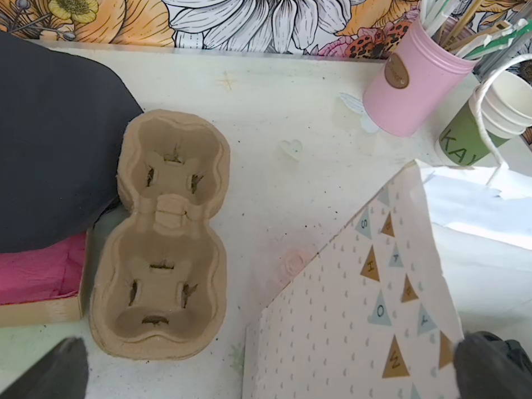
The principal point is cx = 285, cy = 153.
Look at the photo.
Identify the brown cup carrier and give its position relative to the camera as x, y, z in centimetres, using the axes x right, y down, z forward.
(-10.2, 13.5, 33.5)

